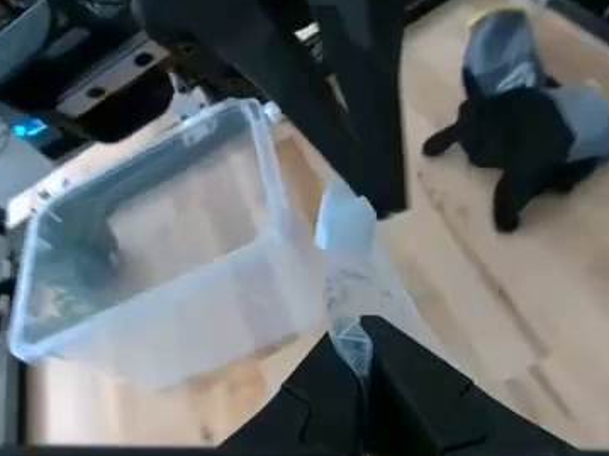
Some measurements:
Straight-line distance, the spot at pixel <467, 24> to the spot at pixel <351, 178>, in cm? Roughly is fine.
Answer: The spot at pixel <467, 24> and the spot at pixel <351, 178> are 60 cm apart.
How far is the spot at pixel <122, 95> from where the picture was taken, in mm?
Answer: The spot at pixel <122, 95> sits 186 mm from the camera.
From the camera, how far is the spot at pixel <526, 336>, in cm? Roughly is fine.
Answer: From the viewpoint of this photo, the spot at pixel <526, 336> is 42 cm away.
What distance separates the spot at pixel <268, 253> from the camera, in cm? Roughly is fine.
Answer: In this image, the depth of the spot at pixel <268, 253> is roughly 41 cm.
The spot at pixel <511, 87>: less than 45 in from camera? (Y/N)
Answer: Y
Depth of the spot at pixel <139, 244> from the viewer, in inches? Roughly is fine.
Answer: The depth of the spot at pixel <139, 244> is 27 in.
